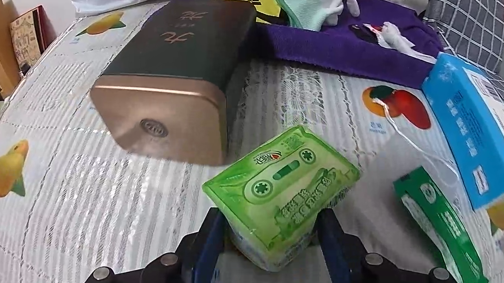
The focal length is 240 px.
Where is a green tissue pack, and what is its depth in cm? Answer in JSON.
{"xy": [271, 196], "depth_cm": 11.0}
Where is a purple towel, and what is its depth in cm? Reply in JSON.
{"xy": [335, 48], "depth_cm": 19.8}
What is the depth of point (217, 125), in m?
0.117
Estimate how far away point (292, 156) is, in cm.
12.5
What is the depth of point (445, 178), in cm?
16.8
